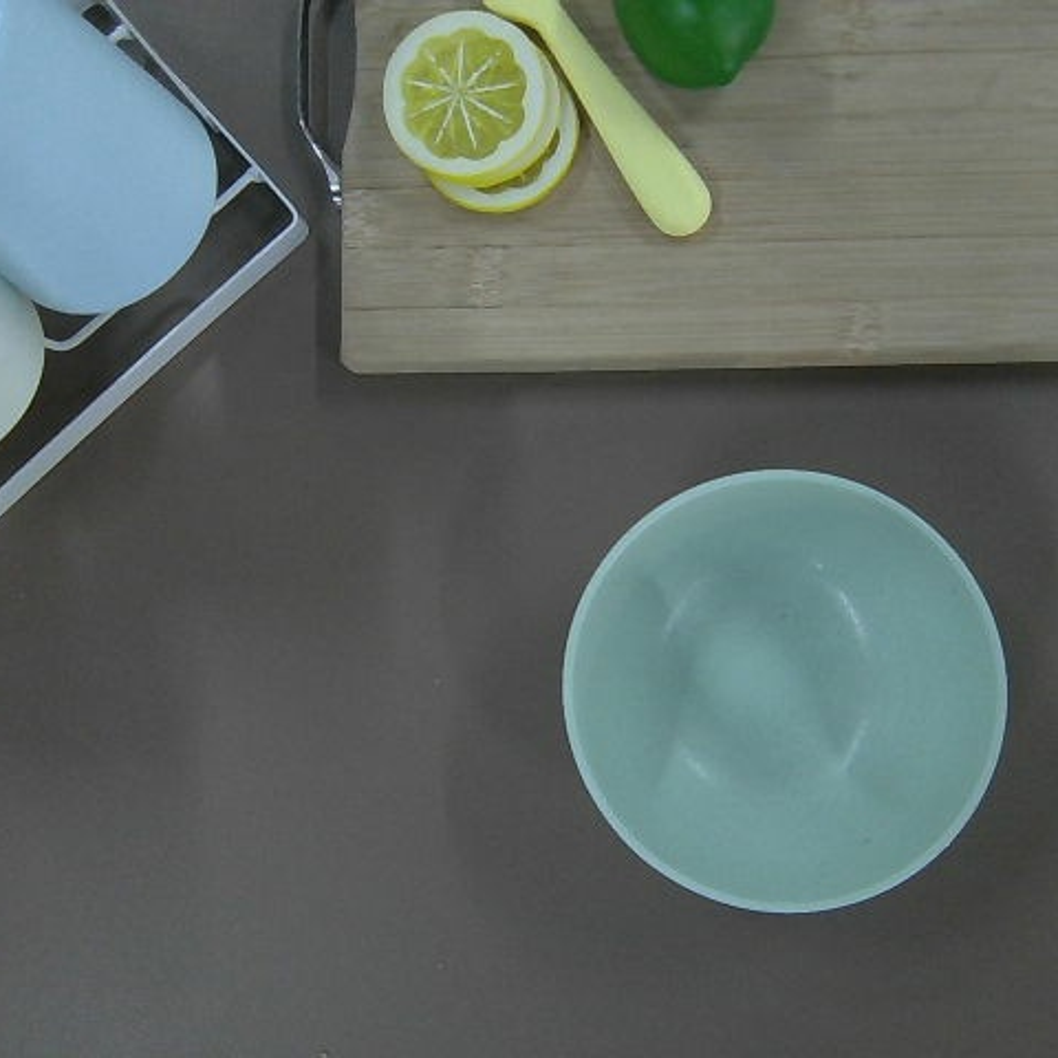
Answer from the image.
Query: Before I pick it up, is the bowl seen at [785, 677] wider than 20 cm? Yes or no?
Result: no
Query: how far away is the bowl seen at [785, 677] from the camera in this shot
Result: Roughly 37.3 cm.
